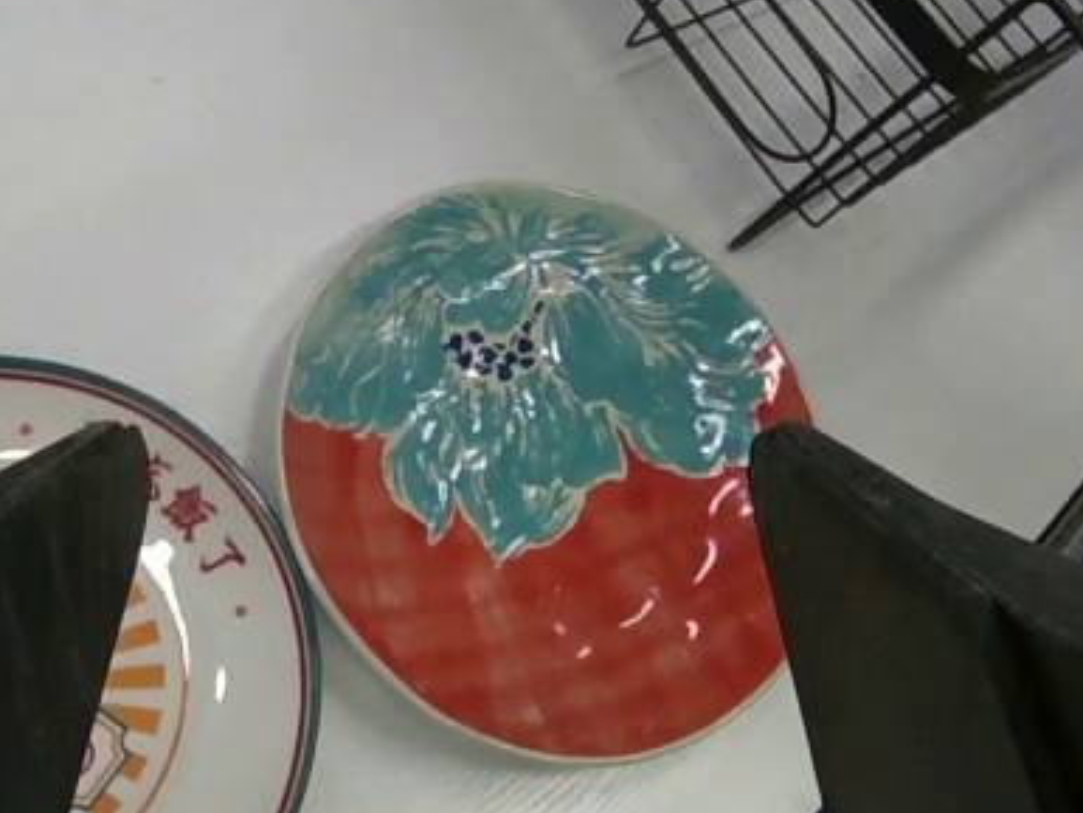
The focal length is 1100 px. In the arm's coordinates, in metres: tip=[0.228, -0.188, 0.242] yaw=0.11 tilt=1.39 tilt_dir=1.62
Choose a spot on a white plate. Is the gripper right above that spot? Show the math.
White plate: at (192, 777)
Spot straight below the gripper: (231, 693)
Error right in the picture ≈ -0.008 m
Error up in the picture ≈ -0.024 m
Picture right, in the arm's axes = (cos(yaw), sin(yaw)) = (cos(0.11), sin(0.11)) = (0.994, 0.110)
Picture up, in the arm's axes = (-sin(yaw), cos(yaw)) = (-0.110, 0.994)
Move = error right × picture right + error up × picture up = -0.008 × (0.994, 0.110) + (-0.024) × (-0.110, 0.994) = (-0.005, -0.025) m
Target = tip + move = (0.228, -0.188) + (-0.005, -0.025) = (0.223, -0.213) m
Length of the move = √((-0.005)² + (-0.025)²) = 0.025 m
Lined up (within 0.02 m)? 0.025 ≥ 0.02, so no
